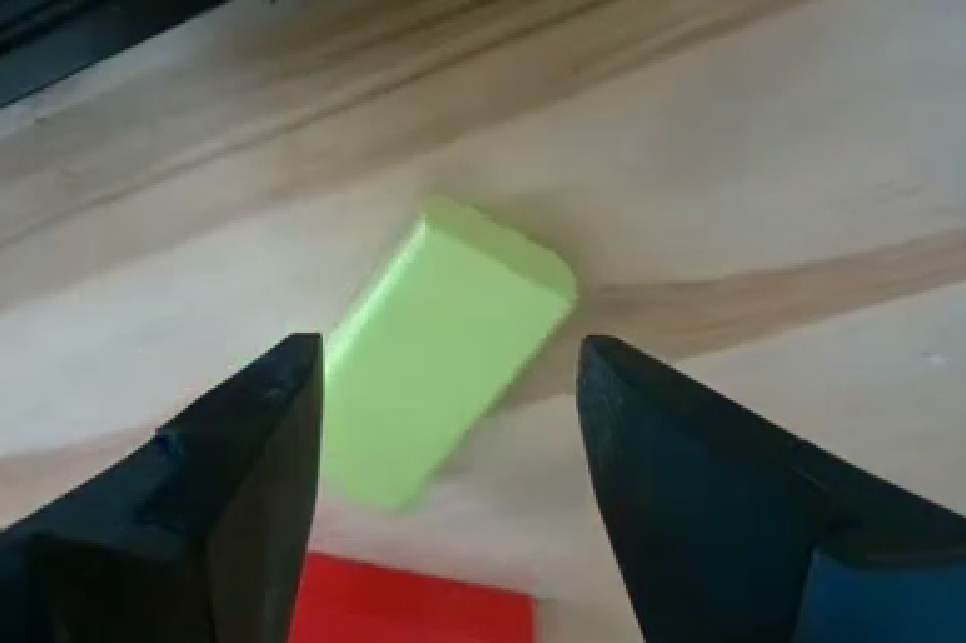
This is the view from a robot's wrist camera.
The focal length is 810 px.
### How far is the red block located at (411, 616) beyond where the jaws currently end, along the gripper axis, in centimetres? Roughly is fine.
4 centimetres

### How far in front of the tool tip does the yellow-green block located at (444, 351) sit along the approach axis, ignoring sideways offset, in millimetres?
27 millimetres

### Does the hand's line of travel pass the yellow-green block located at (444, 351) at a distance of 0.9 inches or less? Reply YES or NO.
YES

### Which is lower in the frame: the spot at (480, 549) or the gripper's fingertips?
the spot at (480, 549)

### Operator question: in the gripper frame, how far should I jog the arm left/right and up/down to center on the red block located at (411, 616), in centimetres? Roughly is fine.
1 centimetre to the left / 9 centimetres down

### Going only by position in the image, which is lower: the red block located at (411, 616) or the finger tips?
the red block located at (411, 616)

